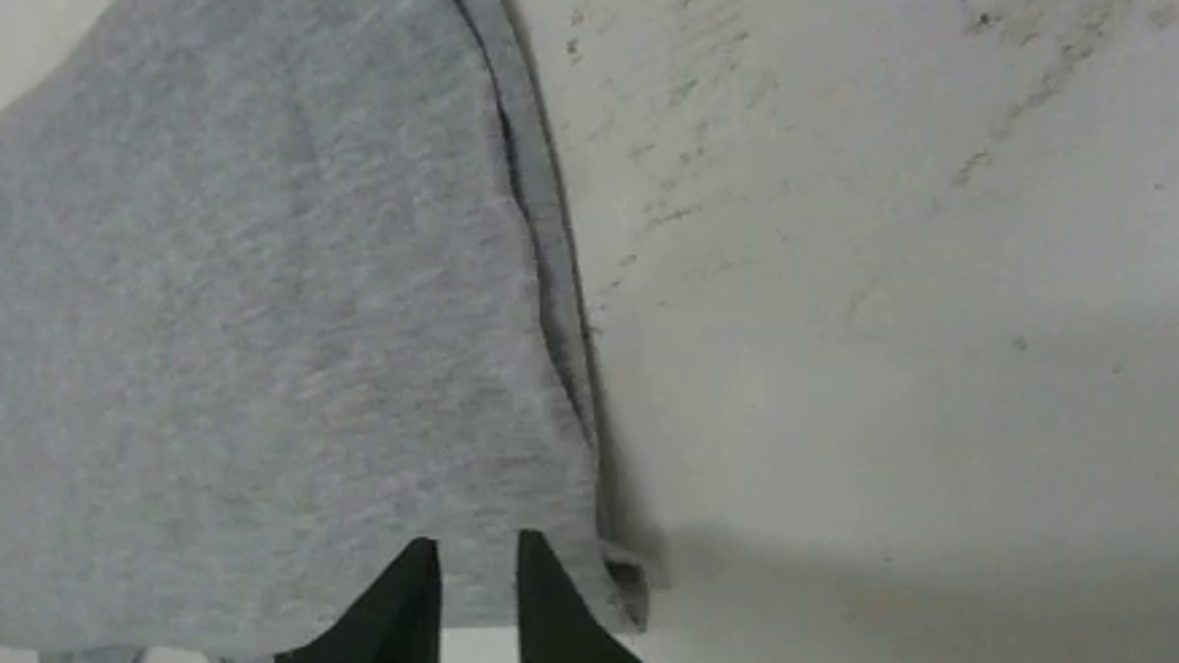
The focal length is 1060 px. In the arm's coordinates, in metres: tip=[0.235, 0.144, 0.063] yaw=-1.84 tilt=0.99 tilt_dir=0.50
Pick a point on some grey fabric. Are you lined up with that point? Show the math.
Grey fabric: pixel (200, 350)
Going straight down, the gripper lands at: (690, 484)
Offset right in the image ≈ -0.161 m
Offset up in the image ≈ 0.006 m
Image right, in the arm's axes = (cos(yaw), sin(yaw)) = (cos(-1.84), sin(-1.84)) = (-0.266, -0.964)
Image up, in the arm's axes = (-sin(yaw), cos(yaw)) = (0.964, -0.266)
Move = offset right · image right + offset up · image up = -0.161 · (-0.266, -0.964) + 0.006 · (0.964, -0.266) = (0.049, 0.154) m
New position = tip + move = (0.235, 0.144) + (0.049, 0.154) = (0.284, 0.298) m
Length of the move = √(0.049² + 0.154²) = 0.162 m
Lined up (within 0.02 m)? 0.162 ≥ 0.02, so no
